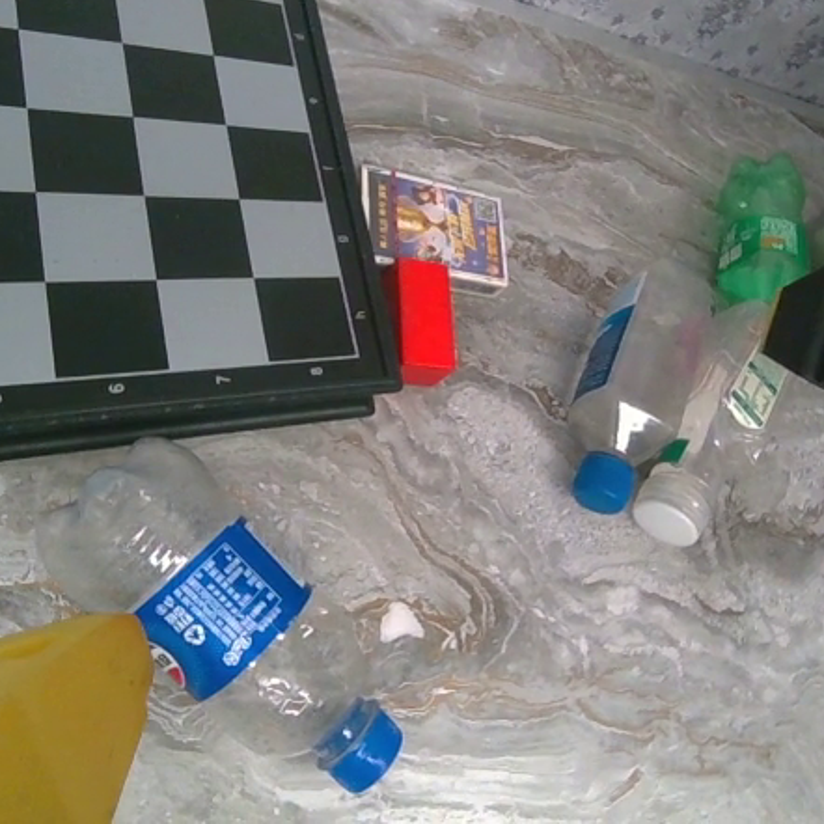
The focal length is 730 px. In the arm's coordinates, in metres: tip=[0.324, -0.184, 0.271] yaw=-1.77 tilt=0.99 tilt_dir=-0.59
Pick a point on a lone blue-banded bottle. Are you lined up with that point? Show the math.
Lone blue-banded bottle: at (215, 610)
Spot straight below the gripper: (216, 694)
Offset right in the image ≈ -0.008 m
Offset up in the image ≈ 0.027 m
Image right, in the arm's axes = (cos(yaw), sin(yaw)) = (cos(-1.77), sin(-1.77)) = (-0.198, -0.980)
Image up, in the arm's axes = (-sin(yaw), cos(yaw)) = (0.980, -0.198)
Move = offset right * image right + offset up * image up = -0.008 * (-0.198, -0.980) + 0.027 * (0.980, -0.198) = (0.028, 0.002) m
Goal = tip + move = (0.324, -0.184) + (0.028, 0.002) = (0.352, -0.182) m
Length of the move = sqrt(0.028^2 + 0.002^2) = 0.028 m
Lined up (within 0.02 m)? 0.028 >= 0.02, so no
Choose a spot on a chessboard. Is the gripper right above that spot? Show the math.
Chessboard: at (103, 153)
Spot straight below the gripper: (216, 694)
Offset right in the image ≈ -0.081 m
Offset up in the image ≈ 0.209 m
Image right, in the arm's axes = (cos(yaw), sin(yaw)) = (cos(-1.77), sin(-1.77)) = (-0.198, -0.980)
Image up, in the arm's axes = (-sin(yaw), cos(yaw)) = (0.980, -0.198)
Move = offset right * image right + offset up * image up = -0.081 * (-0.198, -0.980) + 0.209 * (0.980, -0.198) = (0.221, 0.038) m
Goal = tip + move = (0.324, -0.184) + (0.221, 0.038) = (0.545, -0.146) m
Length of the move = sqrt(0.221^2 + 0.038^2) = 0.224 m
Lined up (within 0.02 m)? 0.224 >= 0.02, so no
